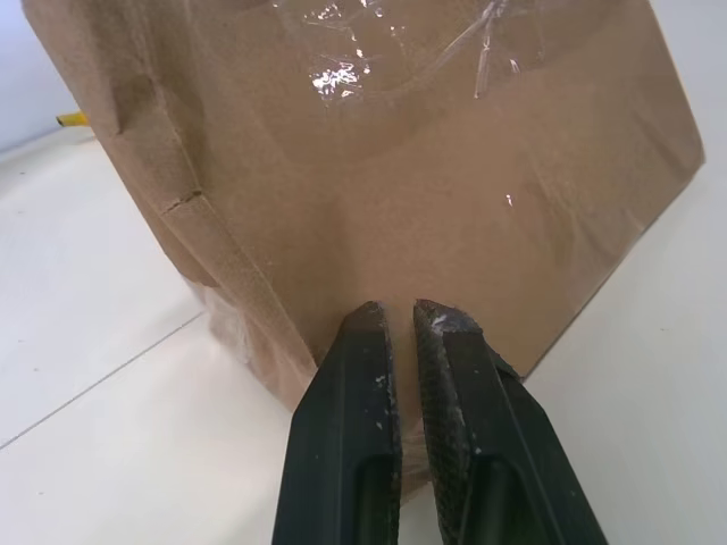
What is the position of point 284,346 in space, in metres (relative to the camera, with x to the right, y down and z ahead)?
(-0.017, 0.015, 0.095)

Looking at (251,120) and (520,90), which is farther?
(520,90)

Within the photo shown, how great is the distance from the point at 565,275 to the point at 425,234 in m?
0.064

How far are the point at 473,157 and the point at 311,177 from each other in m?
0.053

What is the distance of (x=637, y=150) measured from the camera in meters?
0.186

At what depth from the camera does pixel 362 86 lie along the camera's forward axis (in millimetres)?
113

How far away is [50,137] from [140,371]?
44.8 centimetres

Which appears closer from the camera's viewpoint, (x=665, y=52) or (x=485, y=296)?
(x=485, y=296)

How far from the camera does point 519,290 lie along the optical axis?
5.33 inches

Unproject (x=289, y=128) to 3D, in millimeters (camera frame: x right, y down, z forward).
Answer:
(-16, -33, 100)

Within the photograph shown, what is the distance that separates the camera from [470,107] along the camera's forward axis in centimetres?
13.2

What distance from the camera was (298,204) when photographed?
9.7 centimetres

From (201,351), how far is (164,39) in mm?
157

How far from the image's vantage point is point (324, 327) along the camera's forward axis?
9.7 centimetres

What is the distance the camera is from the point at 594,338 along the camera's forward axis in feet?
0.537

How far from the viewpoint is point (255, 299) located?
9.1 cm

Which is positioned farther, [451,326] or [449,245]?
[449,245]

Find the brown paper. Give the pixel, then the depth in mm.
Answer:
(454, 183), 124 mm
